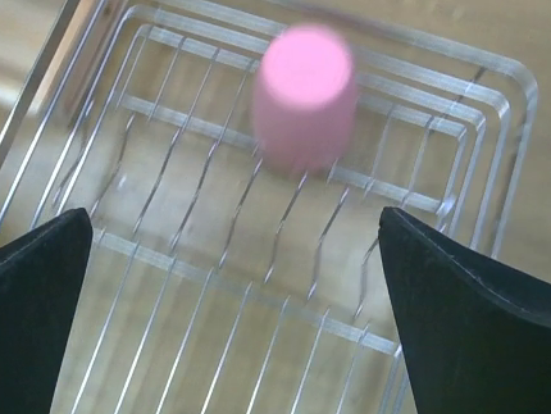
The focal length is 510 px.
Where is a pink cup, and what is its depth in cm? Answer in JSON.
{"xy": [305, 94], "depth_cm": 28.6}
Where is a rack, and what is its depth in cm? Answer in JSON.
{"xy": [233, 336], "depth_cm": 39.1}
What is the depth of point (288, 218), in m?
0.41
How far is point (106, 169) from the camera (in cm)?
42.7
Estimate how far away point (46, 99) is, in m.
0.39
